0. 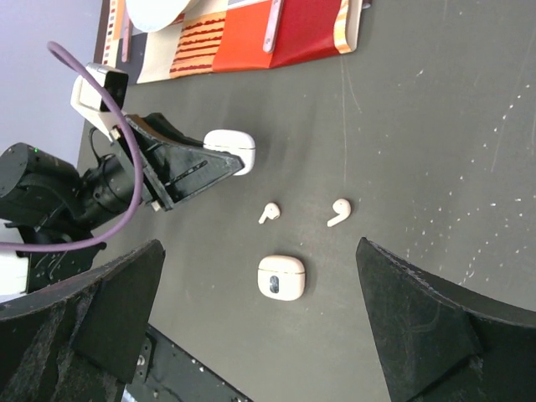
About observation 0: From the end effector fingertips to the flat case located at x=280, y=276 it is 0.194m.
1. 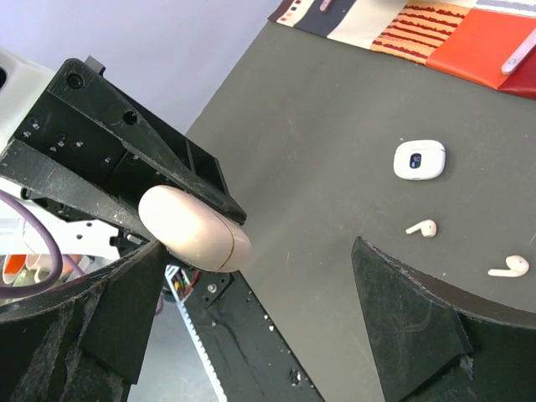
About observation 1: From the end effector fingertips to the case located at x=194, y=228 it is 0.032m.
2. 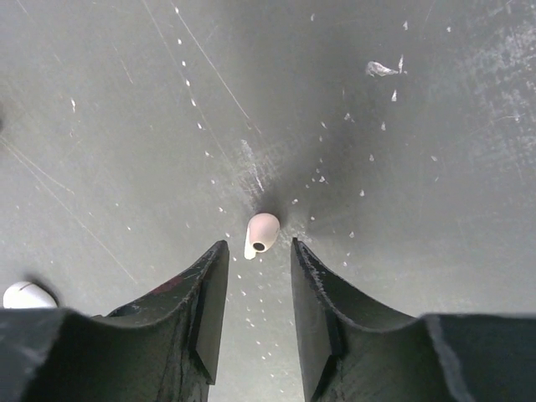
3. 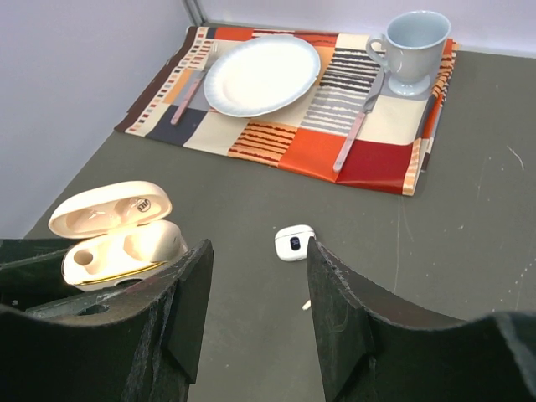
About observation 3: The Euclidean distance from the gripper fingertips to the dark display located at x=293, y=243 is 0.273m.
